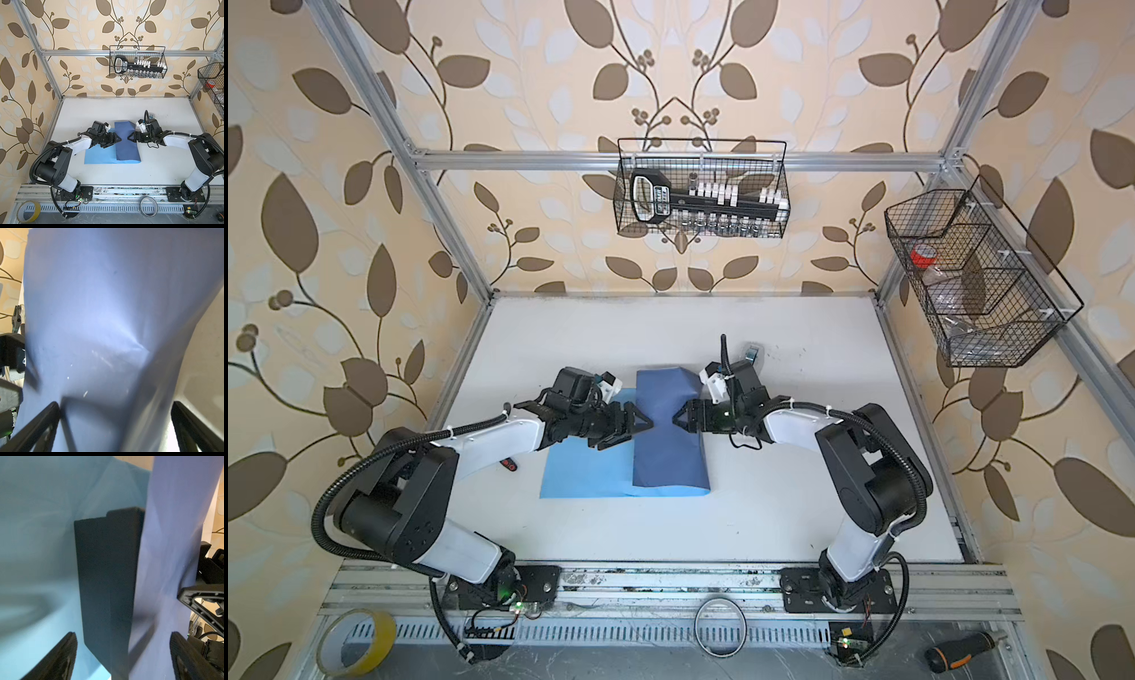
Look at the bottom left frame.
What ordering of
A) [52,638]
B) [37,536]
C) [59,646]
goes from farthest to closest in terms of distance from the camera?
1. [52,638]
2. [37,536]
3. [59,646]

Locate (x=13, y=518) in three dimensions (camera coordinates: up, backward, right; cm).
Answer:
(3.1, -9.0, -6.5)

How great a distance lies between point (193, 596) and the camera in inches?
5.20

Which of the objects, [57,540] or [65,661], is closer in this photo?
[65,661]

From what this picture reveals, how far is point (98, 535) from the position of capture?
93 millimetres

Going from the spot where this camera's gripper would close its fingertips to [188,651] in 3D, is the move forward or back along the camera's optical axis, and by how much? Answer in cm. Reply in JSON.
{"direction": "back", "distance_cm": 2.7}

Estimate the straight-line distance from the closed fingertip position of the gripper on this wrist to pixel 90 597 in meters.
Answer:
0.045

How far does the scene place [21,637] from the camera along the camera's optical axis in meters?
0.107

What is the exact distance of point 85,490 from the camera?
118mm

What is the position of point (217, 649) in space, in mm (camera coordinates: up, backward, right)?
(-238, -359, 329)

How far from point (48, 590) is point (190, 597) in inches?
5.67

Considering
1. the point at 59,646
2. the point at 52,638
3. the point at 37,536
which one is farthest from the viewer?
the point at 52,638

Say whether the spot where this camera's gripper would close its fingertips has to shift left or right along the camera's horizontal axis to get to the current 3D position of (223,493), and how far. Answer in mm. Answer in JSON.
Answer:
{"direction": "right", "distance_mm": 490}

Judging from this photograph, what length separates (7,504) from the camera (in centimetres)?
8.8

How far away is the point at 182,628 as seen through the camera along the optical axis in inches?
6.13

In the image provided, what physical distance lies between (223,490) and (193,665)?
0.740 m

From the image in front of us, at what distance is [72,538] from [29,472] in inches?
1.95

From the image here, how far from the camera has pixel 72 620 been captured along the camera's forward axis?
13.4 cm

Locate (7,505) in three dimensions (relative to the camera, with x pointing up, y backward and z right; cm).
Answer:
(3.8, -8.8, -6.7)

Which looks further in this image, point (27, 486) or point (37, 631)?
point (37, 631)

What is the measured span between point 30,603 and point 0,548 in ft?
0.139

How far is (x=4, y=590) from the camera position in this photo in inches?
3.74

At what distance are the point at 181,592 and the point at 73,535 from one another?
12.5 cm

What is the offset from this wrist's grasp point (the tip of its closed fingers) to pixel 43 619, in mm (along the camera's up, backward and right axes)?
(8, -20, -68)

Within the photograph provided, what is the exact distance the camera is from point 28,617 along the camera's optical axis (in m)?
0.107

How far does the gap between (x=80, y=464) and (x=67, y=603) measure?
0.119 m

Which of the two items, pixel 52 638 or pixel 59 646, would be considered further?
pixel 52 638
